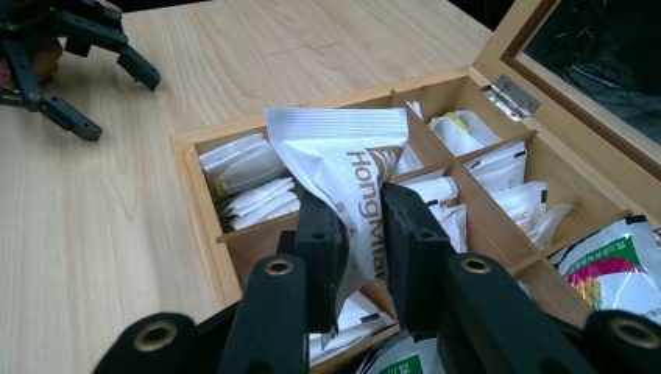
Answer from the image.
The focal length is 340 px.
> To shift a digital zoom from framing the white sachet @ 339,145 to framing the lid, which horizontal direction must the view pan in the image, right or left? Return JSON.
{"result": "right"}
> Which way should the gripper drift, right or left, to steer clear of the lid? Return JSON.
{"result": "left"}
> To guide a person at the camera from the white sachet @ 339,145 to the hinge, do I say go right or left? Return JSON.
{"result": "right"}
> If I add a logo on one half, which half makes it overlap the hinge, right or left? Return JSON.
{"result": "right"}
> If I tell someone to run a cable straight from the camera to one object, which needs less cable, the hinge or the lid? Return JSON.
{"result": "the hinge"}
> Cropping slivers off the image's upper edge, which object is lost sooner, the lid or the white sachet @ 339,145? Return JSON.
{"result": "the lid"}
